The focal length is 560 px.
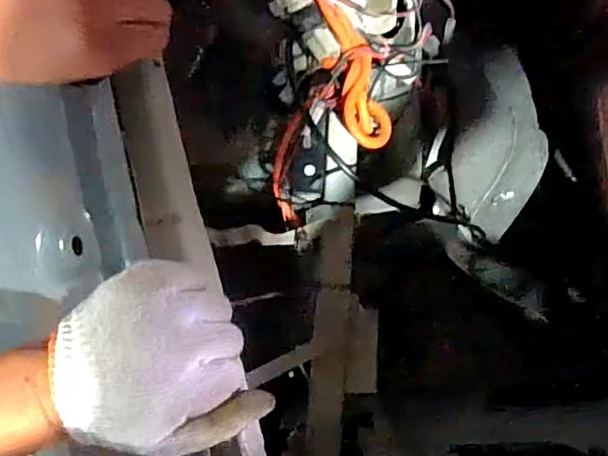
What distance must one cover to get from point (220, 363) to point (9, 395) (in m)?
0.110

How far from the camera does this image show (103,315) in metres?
0.330

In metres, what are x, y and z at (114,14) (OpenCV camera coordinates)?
(-0.110, -0.127, 0.372)

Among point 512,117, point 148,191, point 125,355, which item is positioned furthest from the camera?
point 512,117

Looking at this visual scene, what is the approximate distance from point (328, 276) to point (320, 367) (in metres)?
0.085

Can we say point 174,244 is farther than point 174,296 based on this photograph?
Yes

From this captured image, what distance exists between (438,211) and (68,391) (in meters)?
0.715

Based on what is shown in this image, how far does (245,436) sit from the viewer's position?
366mm

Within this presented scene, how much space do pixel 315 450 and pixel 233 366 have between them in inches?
7.39

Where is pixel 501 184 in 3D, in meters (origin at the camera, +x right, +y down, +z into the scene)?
(0.305, -0.066, 0.822)

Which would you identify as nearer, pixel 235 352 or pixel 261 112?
pixel 235 352

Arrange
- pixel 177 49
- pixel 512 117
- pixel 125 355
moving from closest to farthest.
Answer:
pixel 125 355 → pixel 177 49 → pixel 512 117

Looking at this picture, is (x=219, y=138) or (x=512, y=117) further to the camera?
(x=512, y=117)

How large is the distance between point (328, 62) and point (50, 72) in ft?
0.946

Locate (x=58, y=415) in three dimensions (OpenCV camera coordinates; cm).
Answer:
(-13.2, 10.5, 32.4)

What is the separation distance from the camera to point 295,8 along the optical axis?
587 mm

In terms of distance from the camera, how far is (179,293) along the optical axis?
1.111 ft

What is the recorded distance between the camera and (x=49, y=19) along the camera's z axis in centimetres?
35.3

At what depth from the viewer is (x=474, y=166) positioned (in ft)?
2.679

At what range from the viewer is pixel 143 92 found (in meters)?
0.396

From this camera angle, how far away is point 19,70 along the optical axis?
1.190ft

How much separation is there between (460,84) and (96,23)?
1.979ft

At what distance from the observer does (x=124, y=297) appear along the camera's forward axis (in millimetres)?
330
